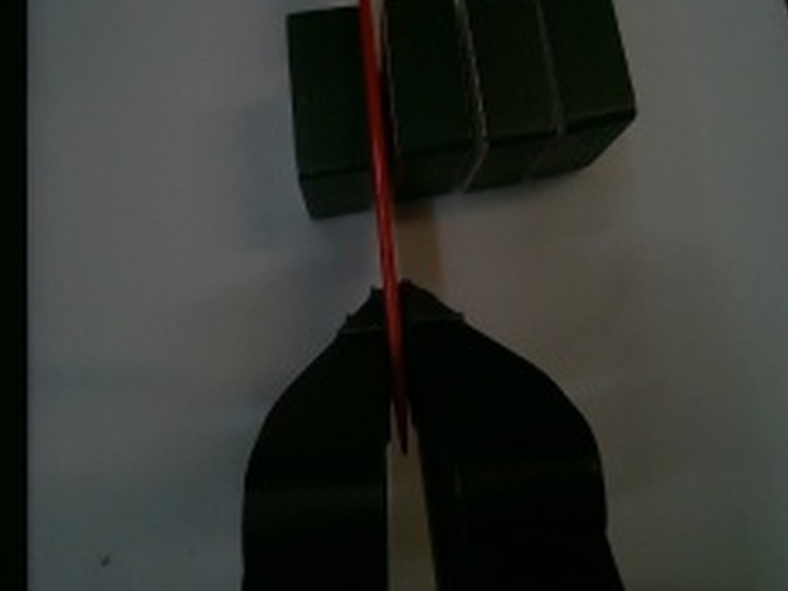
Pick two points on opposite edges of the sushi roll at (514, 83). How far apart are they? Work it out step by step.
Physical size ≈ 2.0 cm
Edges: (474, 85), (549, 83)
Apparent size = √((549 − 474)² + (85 − 83)²) = 75 px
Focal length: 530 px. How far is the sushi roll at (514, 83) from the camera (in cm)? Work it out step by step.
Distance = focal length × physical size ÷ apparent size = 530 × 2.0 ÷ 75 = 14.1 cm
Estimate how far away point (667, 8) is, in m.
0.185
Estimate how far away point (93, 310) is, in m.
0.165
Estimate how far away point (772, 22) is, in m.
0.184
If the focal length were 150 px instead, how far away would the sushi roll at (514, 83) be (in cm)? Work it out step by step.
Distance = focal length × physical size ÷ apparent size = 150 × 2.0 ÷ 75 = 4.0 cm
